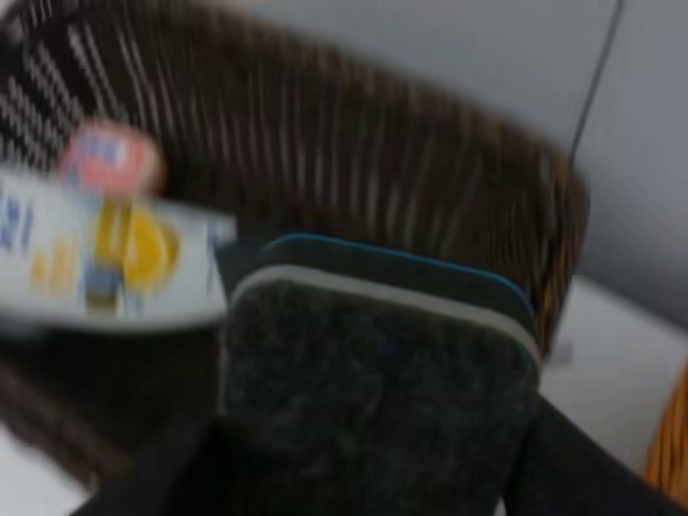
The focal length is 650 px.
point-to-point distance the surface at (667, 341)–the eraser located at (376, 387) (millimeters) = 263
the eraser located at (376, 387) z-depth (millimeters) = 92
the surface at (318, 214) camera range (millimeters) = 357
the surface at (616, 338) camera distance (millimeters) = 311
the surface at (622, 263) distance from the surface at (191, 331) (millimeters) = 229
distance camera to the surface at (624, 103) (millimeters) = 278
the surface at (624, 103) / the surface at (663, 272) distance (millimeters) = 102
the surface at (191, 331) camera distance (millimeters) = 331
